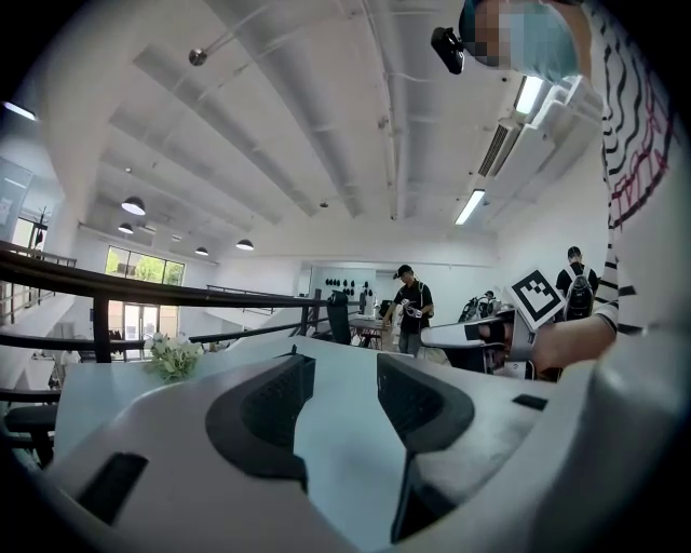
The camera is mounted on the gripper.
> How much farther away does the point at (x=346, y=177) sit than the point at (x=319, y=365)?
about 2.81 metres
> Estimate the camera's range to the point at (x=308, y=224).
about 5.51 metres
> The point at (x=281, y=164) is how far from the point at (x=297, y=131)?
about 1.08 metres
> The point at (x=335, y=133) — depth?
about 2.33 metres
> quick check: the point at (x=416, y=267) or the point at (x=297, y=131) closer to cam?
the point at (x=297, y=131)
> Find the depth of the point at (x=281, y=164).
about 3.21 metres
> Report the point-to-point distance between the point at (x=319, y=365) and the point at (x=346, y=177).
about 3.93 metres
